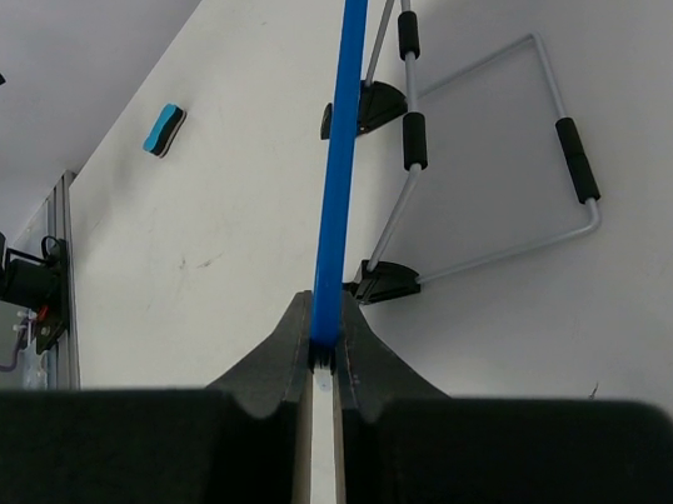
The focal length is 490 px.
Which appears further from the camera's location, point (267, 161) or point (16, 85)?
point (16, 85)

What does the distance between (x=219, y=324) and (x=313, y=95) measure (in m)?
0.23

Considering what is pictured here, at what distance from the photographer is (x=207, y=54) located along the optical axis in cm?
68.1

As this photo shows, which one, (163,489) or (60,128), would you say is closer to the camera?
(163,489)

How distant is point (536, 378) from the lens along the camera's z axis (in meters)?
0.25

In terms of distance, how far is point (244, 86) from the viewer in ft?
1.86

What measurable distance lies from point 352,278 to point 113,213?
18.88 inches

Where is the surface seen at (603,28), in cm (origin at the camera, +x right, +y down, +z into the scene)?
(16.2, -13.6, 29.4)

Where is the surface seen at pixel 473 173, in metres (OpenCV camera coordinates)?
(0.088, -0.051, 0.316)

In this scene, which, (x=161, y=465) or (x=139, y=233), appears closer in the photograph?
(x=161, y=465)

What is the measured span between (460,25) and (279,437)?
1.281 ft

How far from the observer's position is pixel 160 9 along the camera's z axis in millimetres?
823

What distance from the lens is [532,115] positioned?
0.30 m

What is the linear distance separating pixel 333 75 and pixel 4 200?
0.77m

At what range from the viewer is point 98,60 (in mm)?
830

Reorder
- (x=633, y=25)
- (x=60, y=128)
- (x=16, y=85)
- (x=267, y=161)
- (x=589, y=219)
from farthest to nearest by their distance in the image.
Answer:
(x=60, y=128), (x=16, y=85), (x=267, y=161), (x=633, y=25), (x=589, y=219)

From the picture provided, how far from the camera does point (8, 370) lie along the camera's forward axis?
70.8 cm

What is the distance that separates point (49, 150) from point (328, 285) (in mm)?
963

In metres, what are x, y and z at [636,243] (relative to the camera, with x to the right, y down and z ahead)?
(0.147, -0.004, 0.240)

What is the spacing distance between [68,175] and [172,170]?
0.42 meters

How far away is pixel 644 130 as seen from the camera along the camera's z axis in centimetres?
25.6

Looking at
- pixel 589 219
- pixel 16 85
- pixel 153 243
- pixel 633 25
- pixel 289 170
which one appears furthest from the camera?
pixel 16 85

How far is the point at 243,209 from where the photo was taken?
1.554 feet
